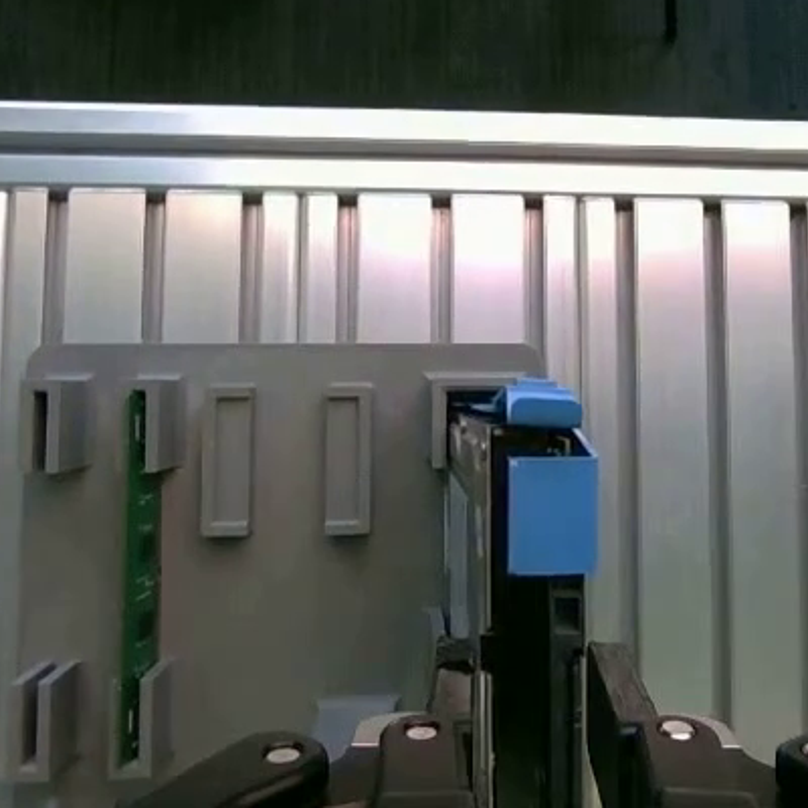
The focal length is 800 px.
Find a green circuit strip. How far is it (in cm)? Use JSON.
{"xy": [142, 576], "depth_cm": 29.6}
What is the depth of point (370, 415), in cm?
31.4
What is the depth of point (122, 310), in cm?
32.5
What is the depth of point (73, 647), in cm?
30.7
